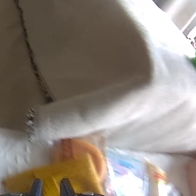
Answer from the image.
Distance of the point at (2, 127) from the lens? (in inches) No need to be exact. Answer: About 11 inches.
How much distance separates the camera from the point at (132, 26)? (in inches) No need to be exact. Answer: About 10 inches.
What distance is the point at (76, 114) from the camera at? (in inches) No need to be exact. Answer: About 8 inches.
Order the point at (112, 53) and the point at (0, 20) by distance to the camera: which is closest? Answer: The point at (112, 53).
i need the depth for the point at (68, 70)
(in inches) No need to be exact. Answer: About 12 inches.
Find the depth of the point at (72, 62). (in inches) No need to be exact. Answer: About 12 inches.
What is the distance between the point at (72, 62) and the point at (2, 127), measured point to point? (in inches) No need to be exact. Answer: About 5 inches.
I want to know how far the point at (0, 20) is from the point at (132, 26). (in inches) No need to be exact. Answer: About 13 inches.
